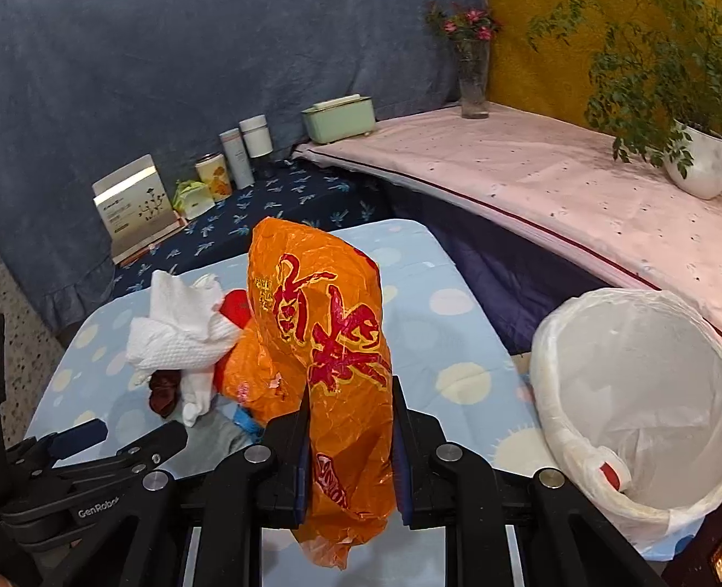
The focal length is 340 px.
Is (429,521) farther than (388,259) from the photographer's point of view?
No

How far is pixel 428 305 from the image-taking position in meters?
0.358

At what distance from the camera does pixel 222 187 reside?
2.993 ft

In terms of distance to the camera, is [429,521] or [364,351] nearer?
[429,521]

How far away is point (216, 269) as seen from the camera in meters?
0.518

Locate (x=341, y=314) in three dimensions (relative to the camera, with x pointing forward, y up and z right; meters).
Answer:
(0.100, -0.006, -0.006)

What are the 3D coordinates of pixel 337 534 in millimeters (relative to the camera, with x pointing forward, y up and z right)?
(84, -74, -7)

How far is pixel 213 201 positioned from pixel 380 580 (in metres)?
0.959

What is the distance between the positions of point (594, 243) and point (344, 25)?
994 millimetres

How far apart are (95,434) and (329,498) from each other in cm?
22.6

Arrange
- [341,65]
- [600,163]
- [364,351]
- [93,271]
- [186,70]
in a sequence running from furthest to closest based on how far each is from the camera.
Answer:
[341,65]
[93,271]
[186,70]
[600,163]
[364,351]

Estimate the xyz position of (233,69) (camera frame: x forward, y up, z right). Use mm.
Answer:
(787, 663, -370)

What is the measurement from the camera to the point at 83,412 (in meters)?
0.318

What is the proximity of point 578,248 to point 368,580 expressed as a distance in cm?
40.9

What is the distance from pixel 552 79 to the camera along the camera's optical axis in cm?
79.1

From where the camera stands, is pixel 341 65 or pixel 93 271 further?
pixel 341 65

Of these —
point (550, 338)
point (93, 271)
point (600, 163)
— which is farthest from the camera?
point (93, 271)

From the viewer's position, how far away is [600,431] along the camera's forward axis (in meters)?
0.344

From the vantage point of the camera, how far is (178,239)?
29.48 inches

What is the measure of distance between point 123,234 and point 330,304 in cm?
98.2

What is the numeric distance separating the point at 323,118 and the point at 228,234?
429mm

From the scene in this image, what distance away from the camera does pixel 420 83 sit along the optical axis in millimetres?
1053

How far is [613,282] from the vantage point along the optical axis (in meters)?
0.322
